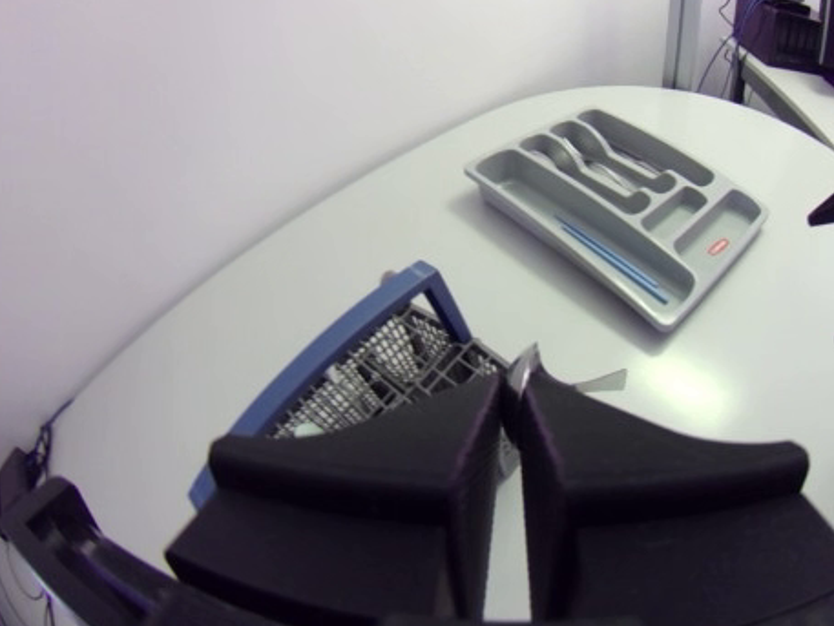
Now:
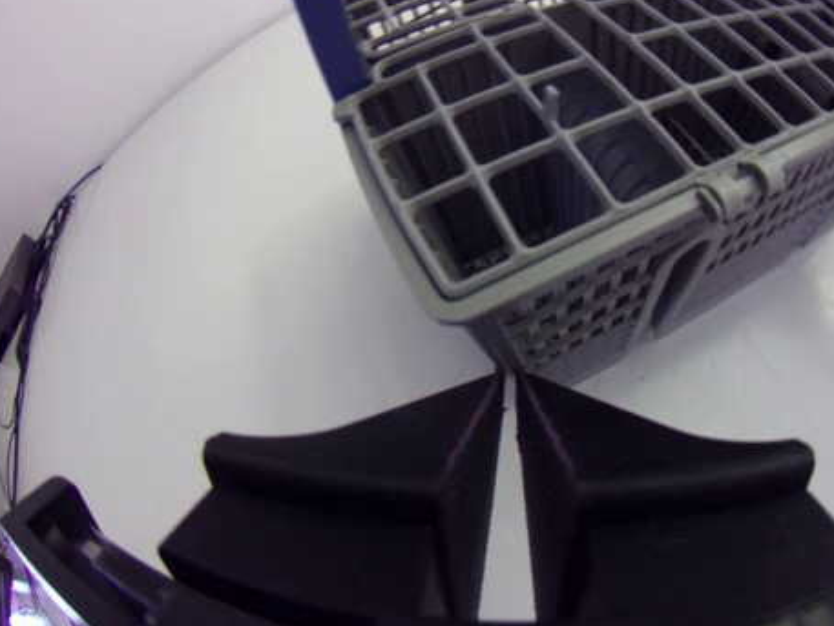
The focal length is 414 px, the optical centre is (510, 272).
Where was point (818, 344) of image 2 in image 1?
[513, 573]
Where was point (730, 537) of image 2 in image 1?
on the gripper
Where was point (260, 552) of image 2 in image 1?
on the gripper
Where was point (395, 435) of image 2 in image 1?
on the gripper
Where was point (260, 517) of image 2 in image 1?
on the gripper
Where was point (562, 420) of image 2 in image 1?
on the gripper
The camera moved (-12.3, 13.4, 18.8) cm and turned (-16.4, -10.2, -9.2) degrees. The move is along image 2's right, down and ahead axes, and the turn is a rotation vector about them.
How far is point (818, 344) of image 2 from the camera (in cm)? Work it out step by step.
Same point in image 1: (513, 573)
Lens distortion: too large to triangulate
Estimated depth ≈ 15.7 cm
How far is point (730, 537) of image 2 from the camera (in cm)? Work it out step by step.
Same point in image 1: it moves with the camera, so can't triangulate
Estimated depth ≈ 3.5 cm
